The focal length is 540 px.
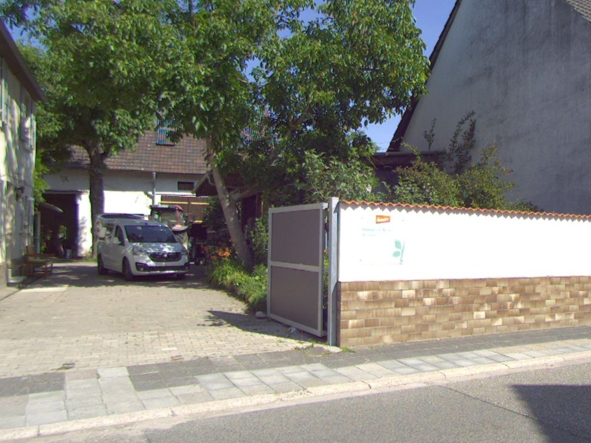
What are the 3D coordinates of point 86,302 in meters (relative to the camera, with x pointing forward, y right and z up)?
(10.93, -3.98, -1.51)

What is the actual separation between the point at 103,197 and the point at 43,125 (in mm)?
10388

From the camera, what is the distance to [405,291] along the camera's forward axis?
7.62 metres

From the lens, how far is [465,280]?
8.04 m

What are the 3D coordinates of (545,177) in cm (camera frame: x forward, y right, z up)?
(1224, 598, 101)

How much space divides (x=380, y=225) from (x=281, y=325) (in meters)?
2.24

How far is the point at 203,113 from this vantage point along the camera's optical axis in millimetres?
12958

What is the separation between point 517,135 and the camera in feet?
43.3

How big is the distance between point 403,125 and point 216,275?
8.69 m

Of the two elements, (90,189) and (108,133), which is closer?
(108,133)

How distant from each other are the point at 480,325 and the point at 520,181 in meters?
6.16

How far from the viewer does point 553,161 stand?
12024mm

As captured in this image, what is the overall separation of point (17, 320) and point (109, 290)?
4.13 m

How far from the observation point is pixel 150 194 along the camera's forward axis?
32.5 m

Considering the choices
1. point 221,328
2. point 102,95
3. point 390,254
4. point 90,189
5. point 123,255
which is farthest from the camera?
point 90,189

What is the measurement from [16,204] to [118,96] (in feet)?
17.5

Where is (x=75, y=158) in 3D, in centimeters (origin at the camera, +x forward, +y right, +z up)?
(3151, -1197, 331)

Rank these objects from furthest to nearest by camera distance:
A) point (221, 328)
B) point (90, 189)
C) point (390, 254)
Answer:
point (90, 189)
point (221, 328)
point (390, 254)

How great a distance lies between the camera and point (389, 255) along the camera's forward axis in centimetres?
758

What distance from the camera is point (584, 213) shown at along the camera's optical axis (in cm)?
922

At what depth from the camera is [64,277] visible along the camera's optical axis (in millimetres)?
16023

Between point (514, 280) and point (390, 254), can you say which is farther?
point (514, 280)

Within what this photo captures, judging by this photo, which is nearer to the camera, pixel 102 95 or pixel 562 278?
pixel 562 278
